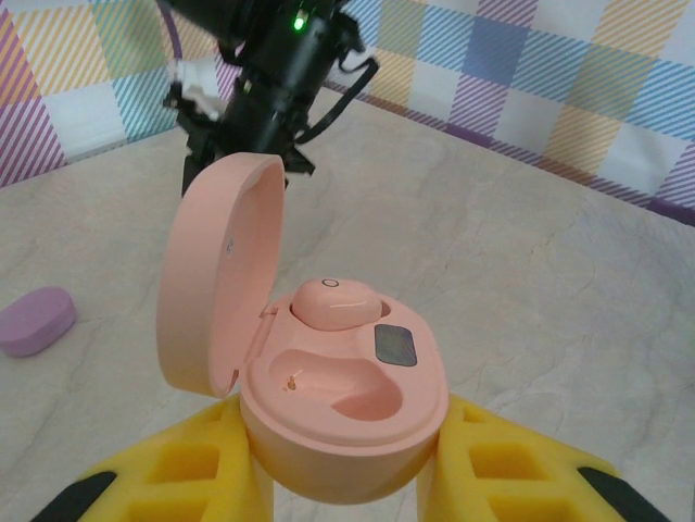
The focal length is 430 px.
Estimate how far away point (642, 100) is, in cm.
59.6
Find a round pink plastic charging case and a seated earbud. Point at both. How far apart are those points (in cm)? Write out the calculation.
Round pink plastic charging case: at (343, 423), depth: about 6.6 cm
Seated earbud: at (329, 305), depth: about 9.4 cm
Gap across the image: about 1.6 cm
Depth gap = 9.4 - 6.6 = 2.8 cm
Total distance = sqrt(gap across the image^2 + depth gap^2) = sqrt(1.6^2 + 2.8^2) = 3.2 cm
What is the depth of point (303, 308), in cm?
9.5
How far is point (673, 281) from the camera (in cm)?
47.4
